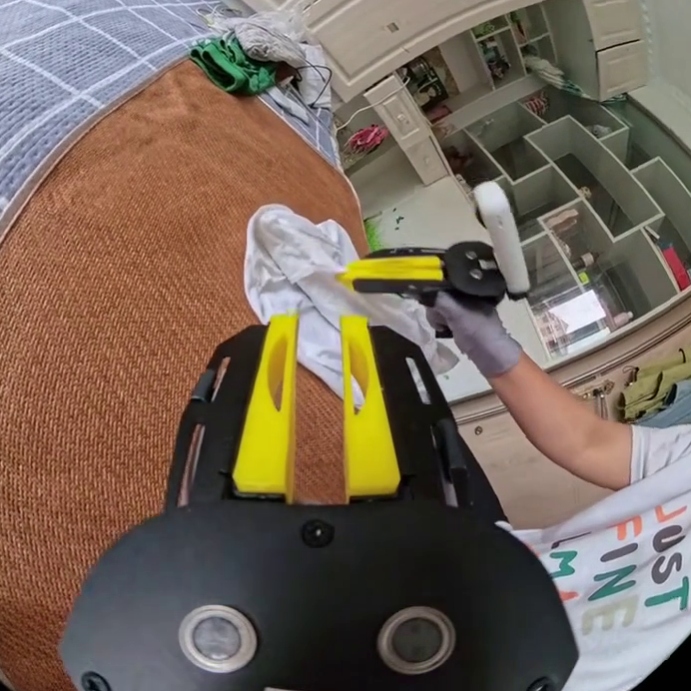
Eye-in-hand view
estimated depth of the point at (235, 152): 0.44 m.
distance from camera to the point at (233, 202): 0.39 m.
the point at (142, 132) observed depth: 0.26 m.
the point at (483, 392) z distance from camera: 1.72 m.
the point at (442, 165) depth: 1.91 m.
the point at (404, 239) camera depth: 2.18 m.
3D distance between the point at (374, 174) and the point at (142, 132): 2.65 m.
